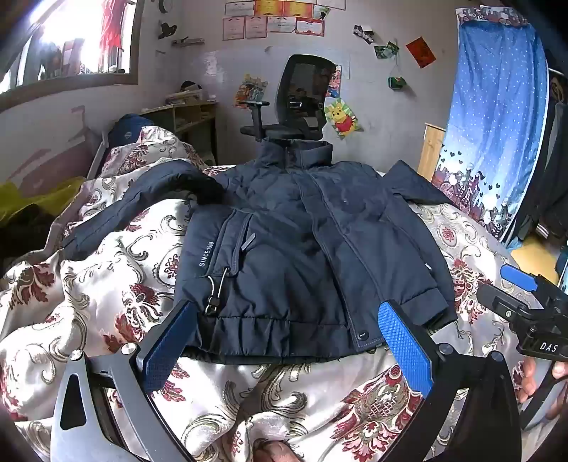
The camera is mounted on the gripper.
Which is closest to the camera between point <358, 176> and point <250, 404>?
point <250, 404>

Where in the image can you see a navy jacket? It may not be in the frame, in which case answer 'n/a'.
<305, 235>

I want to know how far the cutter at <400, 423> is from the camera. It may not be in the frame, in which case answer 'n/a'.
n/a

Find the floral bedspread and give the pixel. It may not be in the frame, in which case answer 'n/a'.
<107, 284>

